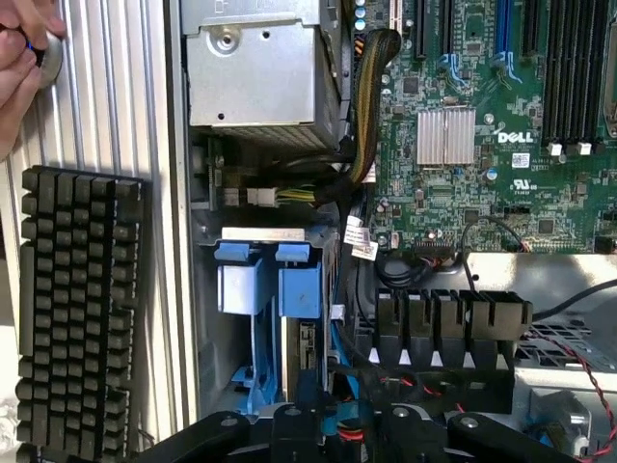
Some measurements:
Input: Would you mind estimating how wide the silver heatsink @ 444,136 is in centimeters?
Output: 4.3 cm
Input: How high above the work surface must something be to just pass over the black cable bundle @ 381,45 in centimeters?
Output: 9.8 cm
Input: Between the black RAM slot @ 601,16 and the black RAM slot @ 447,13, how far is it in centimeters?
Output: 10.9 cm
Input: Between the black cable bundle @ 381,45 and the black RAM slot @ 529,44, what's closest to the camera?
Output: the black cable bundle
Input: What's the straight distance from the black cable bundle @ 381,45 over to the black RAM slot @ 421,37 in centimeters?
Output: 8.5 cm
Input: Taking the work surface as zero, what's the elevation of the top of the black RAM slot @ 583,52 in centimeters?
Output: 1.8 cm
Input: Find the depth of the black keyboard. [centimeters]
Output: 35.6 cm
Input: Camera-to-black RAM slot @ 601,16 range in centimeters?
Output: 27.5 cm
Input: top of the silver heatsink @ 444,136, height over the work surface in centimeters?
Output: 2.5 cm
